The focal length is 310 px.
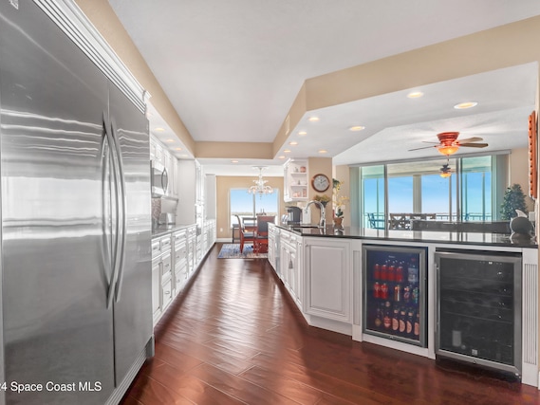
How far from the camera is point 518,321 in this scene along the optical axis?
6.69 ft

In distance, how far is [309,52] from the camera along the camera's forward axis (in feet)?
8.34

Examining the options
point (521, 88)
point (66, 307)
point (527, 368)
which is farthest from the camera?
point (521, 88)

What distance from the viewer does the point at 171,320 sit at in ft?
10.5

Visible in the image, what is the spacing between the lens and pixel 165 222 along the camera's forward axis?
16.0 feet

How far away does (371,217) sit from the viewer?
8.82 metres

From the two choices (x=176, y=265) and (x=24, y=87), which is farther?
(x=176, y=265)

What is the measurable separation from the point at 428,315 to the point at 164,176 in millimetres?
3372

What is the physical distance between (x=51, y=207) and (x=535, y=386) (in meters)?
2.92

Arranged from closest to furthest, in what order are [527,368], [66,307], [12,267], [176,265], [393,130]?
[12,267] → [66,307] → [527,368] → [176,265] → [393,130]

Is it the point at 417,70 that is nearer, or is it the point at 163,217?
the point at 417,70

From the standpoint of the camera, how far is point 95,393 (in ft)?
4.72

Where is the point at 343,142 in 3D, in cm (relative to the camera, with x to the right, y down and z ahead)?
(108, -88, 447)

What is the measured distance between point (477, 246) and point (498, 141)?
15.5ft

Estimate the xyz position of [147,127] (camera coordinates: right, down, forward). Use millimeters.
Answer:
(-953, -584, 2401)

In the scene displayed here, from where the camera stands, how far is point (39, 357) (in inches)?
41.9

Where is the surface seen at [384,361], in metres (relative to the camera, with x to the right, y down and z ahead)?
(0.88, 1.22, 2.31)

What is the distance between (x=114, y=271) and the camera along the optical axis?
164 centimetres

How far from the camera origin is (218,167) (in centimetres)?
826

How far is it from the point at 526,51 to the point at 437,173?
246 inches

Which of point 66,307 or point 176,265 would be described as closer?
point 66,307

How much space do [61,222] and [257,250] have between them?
6.61 metres

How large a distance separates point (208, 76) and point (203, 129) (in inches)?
87.4
